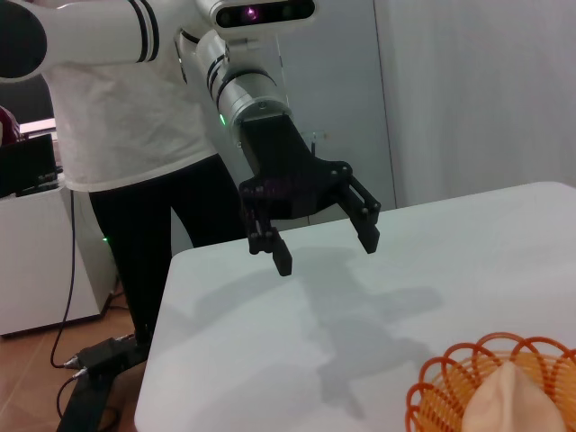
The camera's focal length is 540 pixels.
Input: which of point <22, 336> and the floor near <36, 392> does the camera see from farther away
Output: Point <22, 336>.
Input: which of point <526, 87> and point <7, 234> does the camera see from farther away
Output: Point <7, 234>.
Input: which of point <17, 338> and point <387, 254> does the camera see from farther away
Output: Point <17, 338>.
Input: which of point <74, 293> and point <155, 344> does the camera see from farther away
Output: Point <74, 293>.
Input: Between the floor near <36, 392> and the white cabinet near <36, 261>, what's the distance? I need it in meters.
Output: 0.5 m.
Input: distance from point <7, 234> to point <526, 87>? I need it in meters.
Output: 1.9 m.
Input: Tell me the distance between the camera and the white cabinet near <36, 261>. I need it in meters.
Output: 2.1 m.
